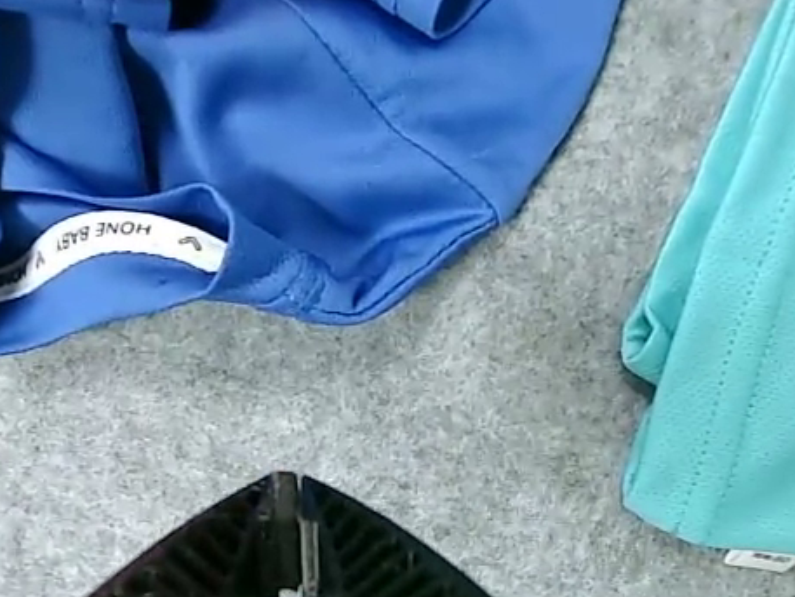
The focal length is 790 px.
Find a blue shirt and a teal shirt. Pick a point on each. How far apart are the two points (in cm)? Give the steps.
Blue shirt: at (242, 131), depth ≈ 17.6 cm
Teal shirt: at (780, 289), depth ≈ 15.8 cm
Difference across the image ≈ 11.5 cm
Depth difference = 17.6 - 15.8 = 1.8 cm
Distance = sqrt(difference across the image^2 + depth difference^2) = sqrt(11.5^2 + 1.8^2) = 11.6 cm
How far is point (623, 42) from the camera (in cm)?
17.0
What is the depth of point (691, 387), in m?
0.163
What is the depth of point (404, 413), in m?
0.193
